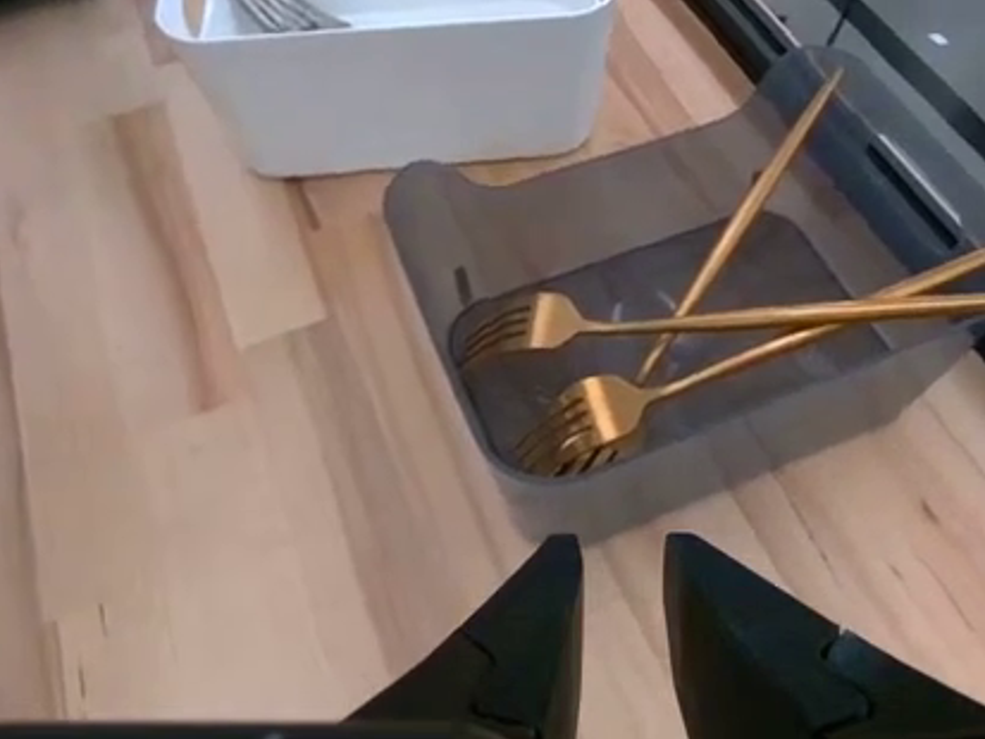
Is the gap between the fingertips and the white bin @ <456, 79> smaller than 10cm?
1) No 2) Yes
1)
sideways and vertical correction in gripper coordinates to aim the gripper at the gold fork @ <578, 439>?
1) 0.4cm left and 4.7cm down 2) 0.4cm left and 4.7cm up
1)
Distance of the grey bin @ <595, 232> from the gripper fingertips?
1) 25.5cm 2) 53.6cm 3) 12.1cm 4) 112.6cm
1)
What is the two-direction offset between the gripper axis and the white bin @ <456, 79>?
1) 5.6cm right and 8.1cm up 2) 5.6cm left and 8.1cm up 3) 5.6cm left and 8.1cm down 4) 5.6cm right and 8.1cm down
2)
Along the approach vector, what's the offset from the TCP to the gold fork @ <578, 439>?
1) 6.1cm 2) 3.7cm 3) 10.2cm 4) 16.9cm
4)
